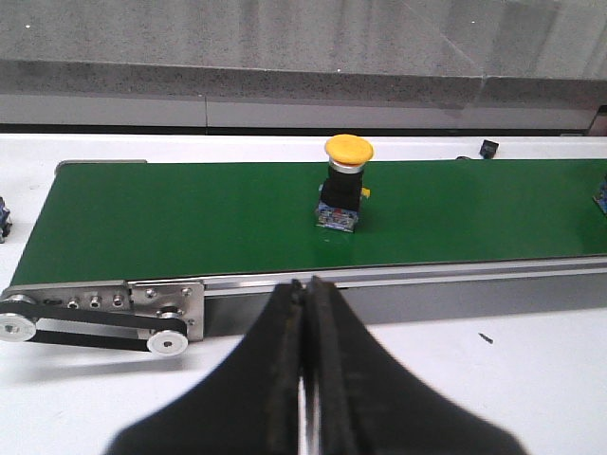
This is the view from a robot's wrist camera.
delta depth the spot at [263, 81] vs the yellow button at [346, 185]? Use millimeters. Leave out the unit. 224
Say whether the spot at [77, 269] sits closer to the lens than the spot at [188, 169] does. Yep
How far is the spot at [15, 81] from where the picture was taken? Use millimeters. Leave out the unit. 548
